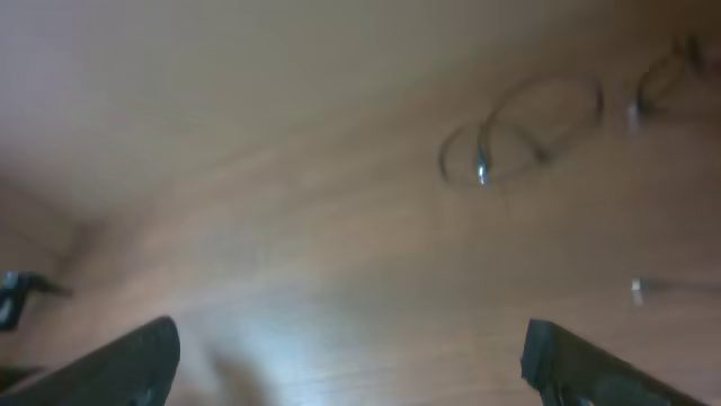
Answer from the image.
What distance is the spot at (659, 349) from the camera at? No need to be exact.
Roughly 35 cm.
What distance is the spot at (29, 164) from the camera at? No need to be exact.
Roughly 89 cm.
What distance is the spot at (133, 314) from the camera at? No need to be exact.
Roughly 71 cm.
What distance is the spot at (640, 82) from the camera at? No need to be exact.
Roughly 54 cm.
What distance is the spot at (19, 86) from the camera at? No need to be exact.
Roughly 74 cm.
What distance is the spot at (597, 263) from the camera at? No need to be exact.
Roughly 42 cm.
